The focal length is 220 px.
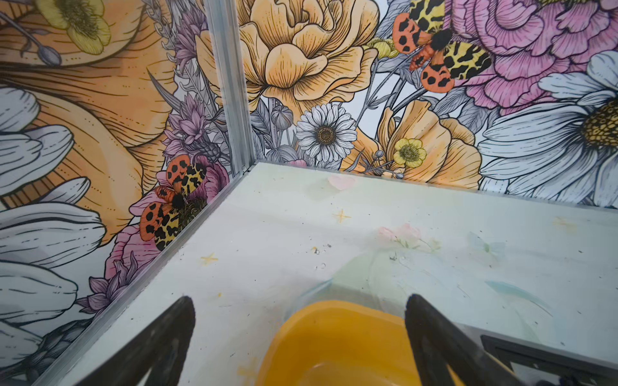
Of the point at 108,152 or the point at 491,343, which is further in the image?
the point at 108,152

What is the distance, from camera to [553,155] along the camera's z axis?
1.185 ft

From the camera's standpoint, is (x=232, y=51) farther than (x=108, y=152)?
Yes

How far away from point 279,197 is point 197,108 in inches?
8.03

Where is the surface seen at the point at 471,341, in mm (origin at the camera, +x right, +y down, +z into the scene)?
(55, 47, 70)

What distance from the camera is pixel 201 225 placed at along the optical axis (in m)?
0.329

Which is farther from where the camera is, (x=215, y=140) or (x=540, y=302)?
(x=215, y=140)

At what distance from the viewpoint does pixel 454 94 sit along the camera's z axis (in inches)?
14.18

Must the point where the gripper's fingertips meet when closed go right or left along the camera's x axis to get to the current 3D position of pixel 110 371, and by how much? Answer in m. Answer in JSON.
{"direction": "left", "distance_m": 0.052}

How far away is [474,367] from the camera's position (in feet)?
0.206

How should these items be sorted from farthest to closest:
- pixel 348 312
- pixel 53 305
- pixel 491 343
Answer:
pixel 53 305, pixel 491 343, pixel 348 312

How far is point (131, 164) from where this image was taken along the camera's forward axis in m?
0.280

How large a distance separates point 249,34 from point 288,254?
378 millimetres

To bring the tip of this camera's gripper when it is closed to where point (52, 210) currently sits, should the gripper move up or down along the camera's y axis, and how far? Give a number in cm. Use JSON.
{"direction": "up", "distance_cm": 2.8}

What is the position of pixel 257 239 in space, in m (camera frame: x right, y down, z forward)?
(-0.062, 0.071, 0.305)

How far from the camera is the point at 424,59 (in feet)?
1.145

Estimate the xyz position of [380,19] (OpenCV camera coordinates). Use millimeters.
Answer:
(124, -246, 341)

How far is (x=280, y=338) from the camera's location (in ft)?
0.473

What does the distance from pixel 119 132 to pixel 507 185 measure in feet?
2.056

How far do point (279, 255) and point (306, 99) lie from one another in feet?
0.960

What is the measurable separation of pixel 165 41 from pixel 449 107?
453mm

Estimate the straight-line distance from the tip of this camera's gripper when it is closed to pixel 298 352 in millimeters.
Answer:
95

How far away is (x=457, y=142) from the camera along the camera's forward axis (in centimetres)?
39.4

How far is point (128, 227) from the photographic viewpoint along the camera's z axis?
28.9 cm

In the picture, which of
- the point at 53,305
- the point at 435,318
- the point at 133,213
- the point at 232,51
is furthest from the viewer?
the point at 232,51

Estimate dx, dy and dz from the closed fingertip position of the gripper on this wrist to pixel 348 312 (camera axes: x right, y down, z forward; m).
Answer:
(0.036, 0.036, 0.065)

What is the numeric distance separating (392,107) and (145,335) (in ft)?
1.414
